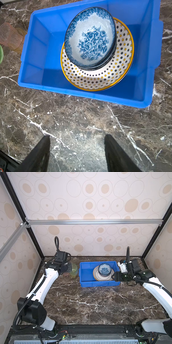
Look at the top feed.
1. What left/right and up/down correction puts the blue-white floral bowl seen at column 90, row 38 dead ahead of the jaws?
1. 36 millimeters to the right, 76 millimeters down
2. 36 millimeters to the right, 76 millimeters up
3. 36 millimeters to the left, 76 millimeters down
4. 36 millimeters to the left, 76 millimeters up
2
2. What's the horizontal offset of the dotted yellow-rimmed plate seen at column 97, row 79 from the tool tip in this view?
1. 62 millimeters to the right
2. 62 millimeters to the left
1
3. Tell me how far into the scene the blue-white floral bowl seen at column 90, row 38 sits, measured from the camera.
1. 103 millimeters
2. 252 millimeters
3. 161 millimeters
2
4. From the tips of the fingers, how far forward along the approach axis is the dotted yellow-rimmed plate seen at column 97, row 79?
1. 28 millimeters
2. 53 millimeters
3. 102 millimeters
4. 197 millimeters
4
